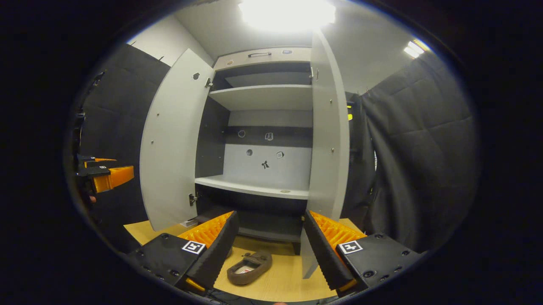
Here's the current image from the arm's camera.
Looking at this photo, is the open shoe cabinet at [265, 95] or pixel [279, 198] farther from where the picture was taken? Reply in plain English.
In terms of distance to the camera, between the open shoe cabinet at [265, 95] and pixel [279, 198] the larger belongs to pixel [279, 198].

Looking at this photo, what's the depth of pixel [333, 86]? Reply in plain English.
The camera's distance to pixel [333, 86] comes out to 0.194m.

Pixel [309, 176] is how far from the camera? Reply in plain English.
Relative to the camera, pixel [309, 176] sits at a depth of 0.720m.

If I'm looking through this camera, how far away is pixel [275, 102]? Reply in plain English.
Pixel [275, 102] has a depth from the camera of 0.670m.

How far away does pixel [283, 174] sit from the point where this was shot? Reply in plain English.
Pixel [283, 174] has a depth from the camera of 0.744m.

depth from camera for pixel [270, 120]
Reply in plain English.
The depth of pixel [270, 120] is 0.778m.

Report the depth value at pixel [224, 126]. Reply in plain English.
The estimated depth of pixel [224, 126] from the camera is 0.776m.

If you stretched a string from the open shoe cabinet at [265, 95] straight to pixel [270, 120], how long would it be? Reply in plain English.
From the open shoe cabinet at [265, 95] to pixel [270, 120] it is 0.212m.

